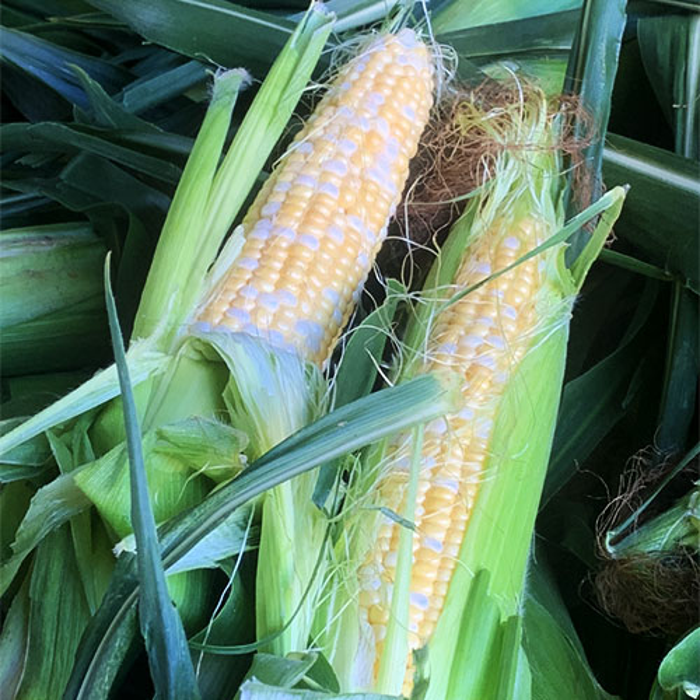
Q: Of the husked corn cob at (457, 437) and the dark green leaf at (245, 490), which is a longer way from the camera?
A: husked corn cob
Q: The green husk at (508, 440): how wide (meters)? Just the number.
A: 0.066
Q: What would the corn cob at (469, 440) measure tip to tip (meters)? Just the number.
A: 0.222
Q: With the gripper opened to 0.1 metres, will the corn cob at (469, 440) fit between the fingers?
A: Yes
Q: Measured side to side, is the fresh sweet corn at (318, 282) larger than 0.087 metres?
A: No
